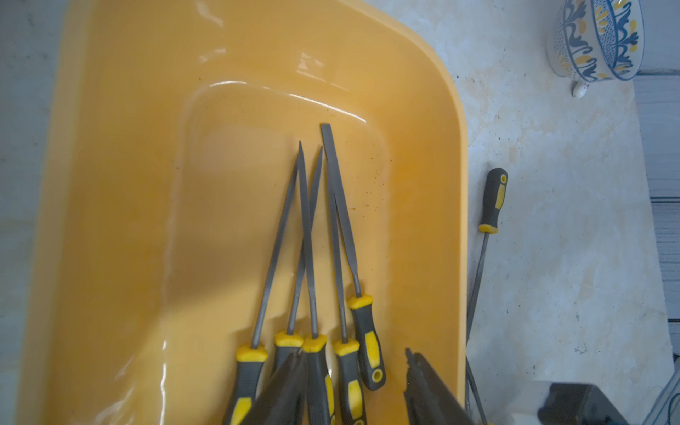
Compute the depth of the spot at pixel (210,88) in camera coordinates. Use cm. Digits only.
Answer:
13.3
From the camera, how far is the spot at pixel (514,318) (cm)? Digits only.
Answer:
24.7
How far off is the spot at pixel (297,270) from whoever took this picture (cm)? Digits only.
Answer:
15.0
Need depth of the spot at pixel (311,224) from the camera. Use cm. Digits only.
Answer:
15.5
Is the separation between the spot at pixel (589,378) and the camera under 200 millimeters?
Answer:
No.
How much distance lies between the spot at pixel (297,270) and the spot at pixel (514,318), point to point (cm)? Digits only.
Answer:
23.6
